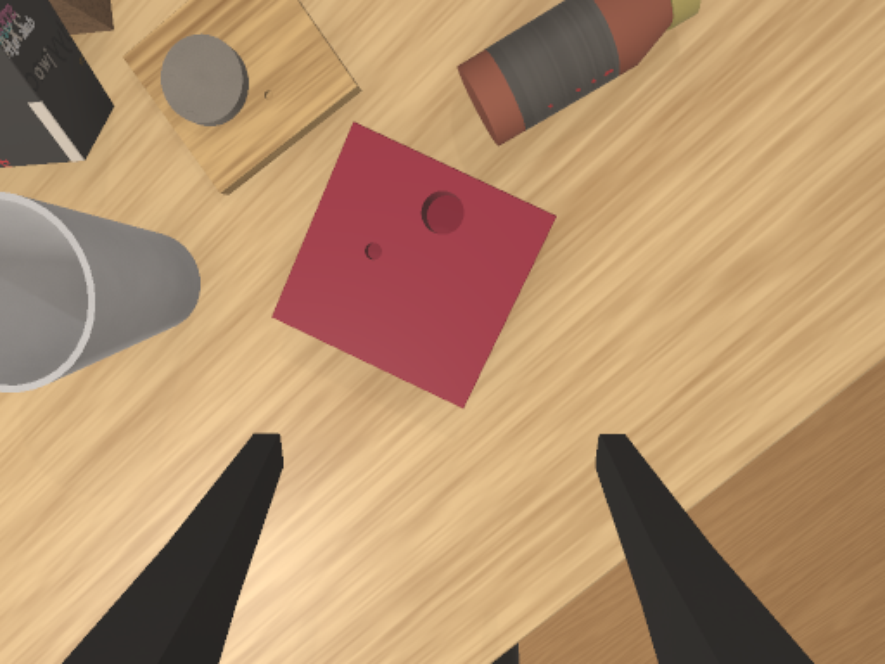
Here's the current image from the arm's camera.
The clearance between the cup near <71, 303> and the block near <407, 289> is 5.3cm.
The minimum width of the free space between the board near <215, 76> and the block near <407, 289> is 2.1cm.
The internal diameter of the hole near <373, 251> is 0.9cm.
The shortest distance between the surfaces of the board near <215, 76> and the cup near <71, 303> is 3.8cm.
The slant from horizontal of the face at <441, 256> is 0 deg.
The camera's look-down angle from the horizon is 81 deg.
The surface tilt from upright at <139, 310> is 6 deg.
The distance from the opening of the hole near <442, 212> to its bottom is 2.4cm.
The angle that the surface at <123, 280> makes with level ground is 84 deg.
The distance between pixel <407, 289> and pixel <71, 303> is 18.2cm.
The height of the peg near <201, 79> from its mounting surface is 0.8cm.
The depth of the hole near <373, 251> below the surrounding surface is 0.7cm.
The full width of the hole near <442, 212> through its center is 2.1cm.
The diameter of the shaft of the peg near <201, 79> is 4.5cm.
